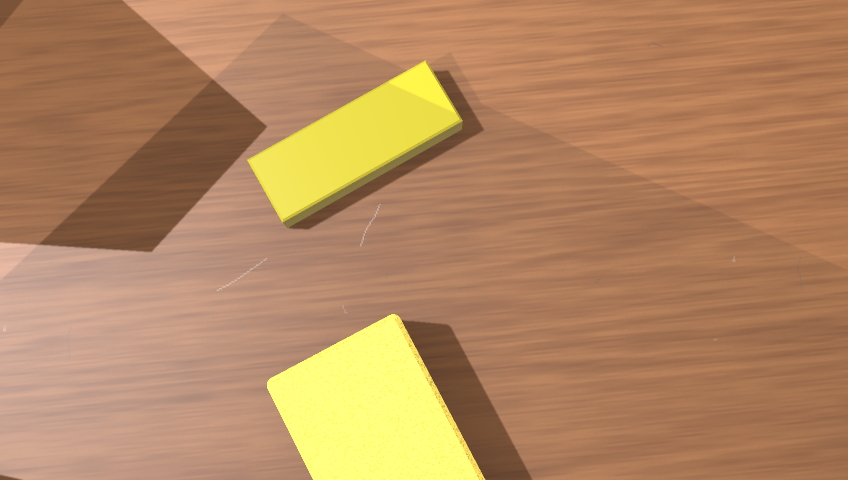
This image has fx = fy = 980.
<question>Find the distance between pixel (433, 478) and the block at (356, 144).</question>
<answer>5.3 in</answer>
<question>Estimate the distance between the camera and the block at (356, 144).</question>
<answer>15.6 in</answer>
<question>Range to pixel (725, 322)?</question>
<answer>15.8 in</answer>
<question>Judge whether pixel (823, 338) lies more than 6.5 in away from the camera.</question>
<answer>yes</answer>
